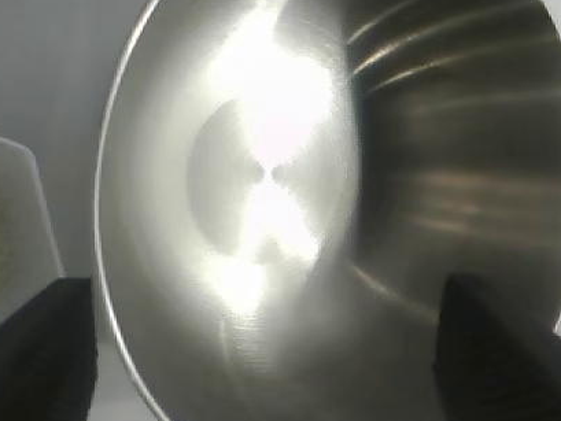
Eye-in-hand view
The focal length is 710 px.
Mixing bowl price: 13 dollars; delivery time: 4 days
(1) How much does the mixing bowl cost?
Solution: The mixing bowl costs 13 dollars.
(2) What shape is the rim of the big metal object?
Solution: Round and curved
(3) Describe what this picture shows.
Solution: A close view into a shiny, empty metal bowl or pot, with dark gripper fingers at the bottom corners and part of a pale container at the left edge.
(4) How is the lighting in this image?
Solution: Bright light reflects off the metal, leaving a washed-out glare near the middle.
(5) Point [306, 192] or point [425, 6], which one's closer? Return JSON.
Solution: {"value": "point [425, 6]"}
(6) What's the depth of the point at pixel [343, 184] in this frame (meters)? No need to be exact. Return JSON.
Solution: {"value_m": 0.32}
(7) What's the depth of point [375, 177] in this frame (meters)? No need to be exact. Return JSON.
Solution: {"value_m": 0.32}
(8) Camera-to-point [84, 158] range (meters)? No need to be exact. Return JSON.
Solution: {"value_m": 0.28}
